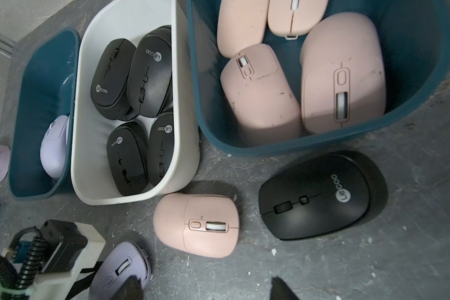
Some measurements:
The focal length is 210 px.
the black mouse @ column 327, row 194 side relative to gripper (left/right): Right.
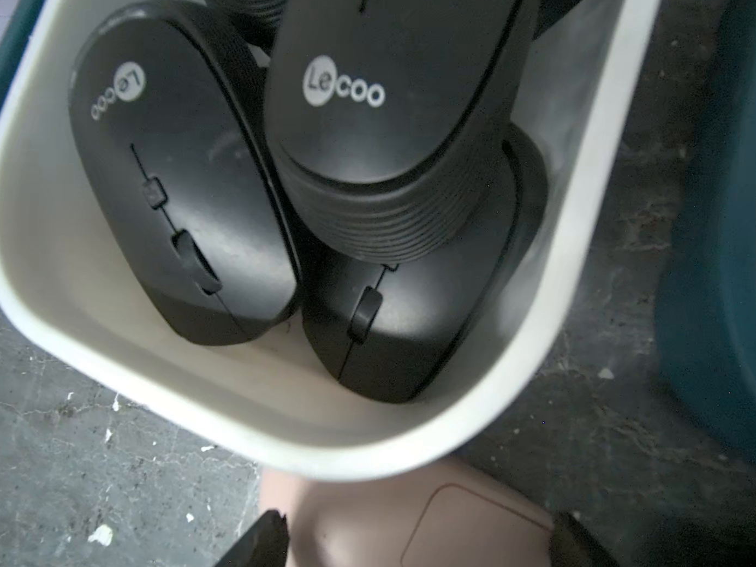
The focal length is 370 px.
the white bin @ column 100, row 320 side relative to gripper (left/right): Left.
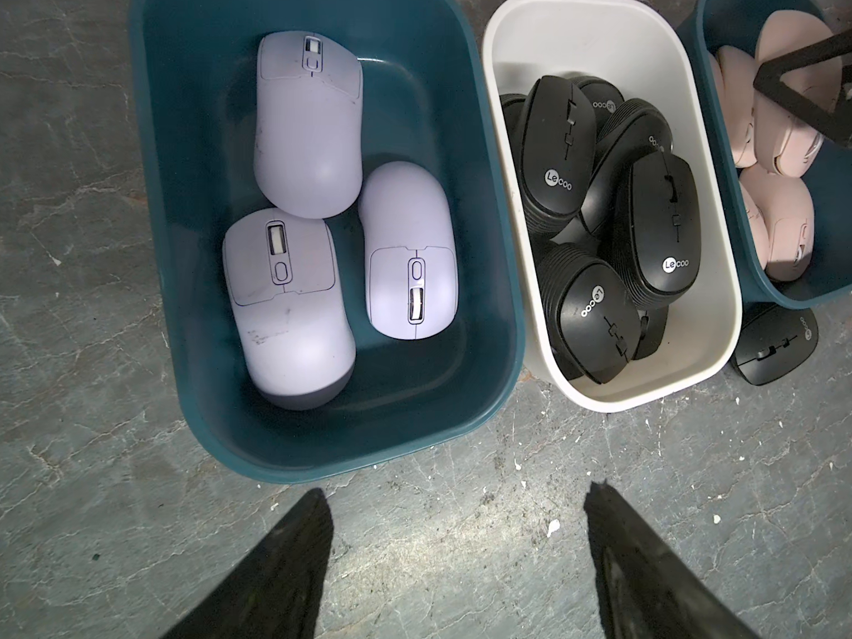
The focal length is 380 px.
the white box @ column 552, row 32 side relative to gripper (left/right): Right.
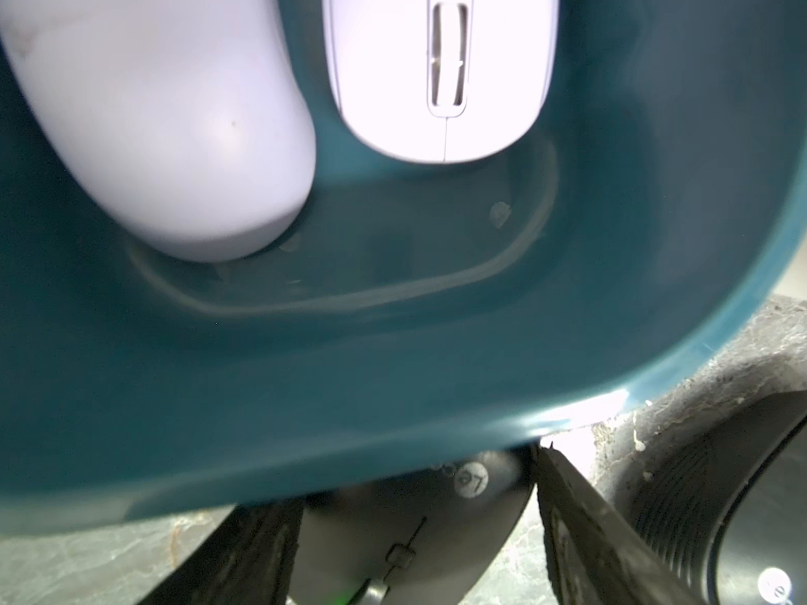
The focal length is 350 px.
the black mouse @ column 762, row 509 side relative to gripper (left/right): Right.
